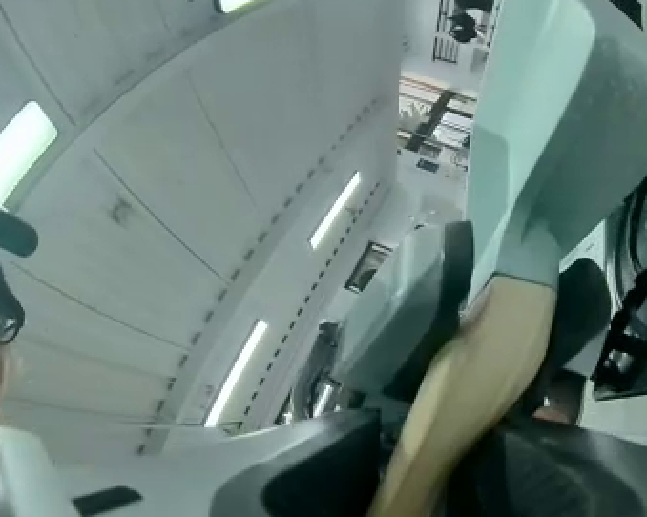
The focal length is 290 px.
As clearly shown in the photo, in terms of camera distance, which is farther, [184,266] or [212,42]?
[184,266]

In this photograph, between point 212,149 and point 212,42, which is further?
point 212,149

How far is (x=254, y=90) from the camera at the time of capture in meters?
2.25

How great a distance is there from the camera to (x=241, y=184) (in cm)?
262.7

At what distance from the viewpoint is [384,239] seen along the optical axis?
169.35 inches

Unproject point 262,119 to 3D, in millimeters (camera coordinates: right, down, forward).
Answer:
(-567, -1176, 2478)

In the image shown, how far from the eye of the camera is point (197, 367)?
276.3cm

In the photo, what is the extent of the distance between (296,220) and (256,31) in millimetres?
1916

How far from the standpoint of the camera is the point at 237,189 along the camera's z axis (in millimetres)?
2615

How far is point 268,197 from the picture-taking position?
9.885 ft

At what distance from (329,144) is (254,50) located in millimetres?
1621

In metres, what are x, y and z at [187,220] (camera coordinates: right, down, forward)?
(-1.045, -0.289, 2.292)

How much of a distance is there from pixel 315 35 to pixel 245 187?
1534 millimetres

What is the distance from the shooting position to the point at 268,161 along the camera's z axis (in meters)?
2.79

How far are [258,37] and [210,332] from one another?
253.9 centimetres

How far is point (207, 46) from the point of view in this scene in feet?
5.61

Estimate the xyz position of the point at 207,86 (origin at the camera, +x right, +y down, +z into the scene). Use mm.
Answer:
(-846, -1136, 1894)

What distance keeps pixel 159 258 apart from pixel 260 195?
1.11 metres

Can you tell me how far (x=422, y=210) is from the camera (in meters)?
4.10

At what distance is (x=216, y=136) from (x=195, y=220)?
2.130 ft
